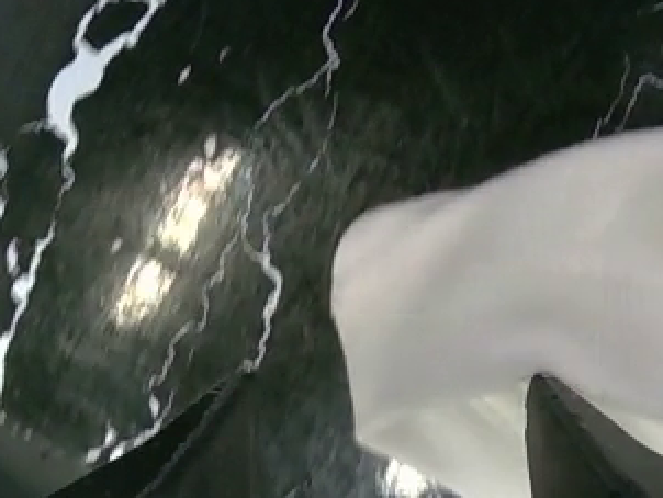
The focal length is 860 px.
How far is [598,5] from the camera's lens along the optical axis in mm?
154

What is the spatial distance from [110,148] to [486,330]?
0.085 metres

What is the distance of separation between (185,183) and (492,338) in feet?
0.229

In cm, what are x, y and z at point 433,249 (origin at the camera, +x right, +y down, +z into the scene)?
(1.9, 0.0, 16.1)

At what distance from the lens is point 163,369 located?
18.8 cm

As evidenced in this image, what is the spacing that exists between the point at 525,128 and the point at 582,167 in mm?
14

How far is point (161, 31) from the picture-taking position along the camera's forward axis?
0.570ft

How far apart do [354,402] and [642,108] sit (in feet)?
0.264

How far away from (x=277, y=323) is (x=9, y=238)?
0.202 ft

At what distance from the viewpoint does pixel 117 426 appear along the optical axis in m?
0.194

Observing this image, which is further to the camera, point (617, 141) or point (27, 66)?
point (27, 66)

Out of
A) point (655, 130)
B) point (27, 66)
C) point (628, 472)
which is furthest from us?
point (27, 66)

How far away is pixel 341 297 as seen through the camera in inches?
6.80

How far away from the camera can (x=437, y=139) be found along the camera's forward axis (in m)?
0.165

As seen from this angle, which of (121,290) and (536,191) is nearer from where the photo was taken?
(536,191)

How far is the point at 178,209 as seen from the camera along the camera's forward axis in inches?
7.09

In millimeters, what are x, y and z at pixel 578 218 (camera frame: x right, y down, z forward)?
(45, -6, 154)

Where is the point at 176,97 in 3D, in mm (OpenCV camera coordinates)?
(-30, -30, 175)

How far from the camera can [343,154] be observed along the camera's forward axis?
170mm

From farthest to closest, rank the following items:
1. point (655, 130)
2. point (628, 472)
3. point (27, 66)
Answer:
1. point (27, 66)
2. point (655, 130)
3. point (628, 472)

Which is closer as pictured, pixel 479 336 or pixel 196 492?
pixel 196 492

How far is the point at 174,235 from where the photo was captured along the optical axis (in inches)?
7.14
